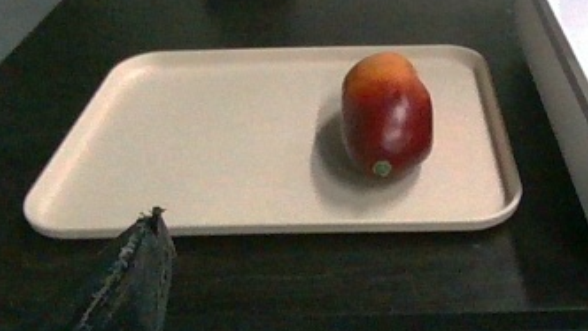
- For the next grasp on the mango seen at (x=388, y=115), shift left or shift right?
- The mango seen at (x=388, y=115)? left.
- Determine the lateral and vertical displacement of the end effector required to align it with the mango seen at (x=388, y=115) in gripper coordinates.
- You'd move 1.0 centimeters to the left and 16.5 centimeters down.
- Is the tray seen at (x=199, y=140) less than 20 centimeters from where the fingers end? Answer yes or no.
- no
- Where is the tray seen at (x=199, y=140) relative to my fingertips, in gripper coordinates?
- In the end effector's own frame, reaching the tray seen at (x=199, y=140) takes a move of 14.3 centimeters to the left, 21.7 centimeters down and 33.5 centimeters forward.
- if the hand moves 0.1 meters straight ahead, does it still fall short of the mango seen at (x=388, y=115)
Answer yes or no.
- yes
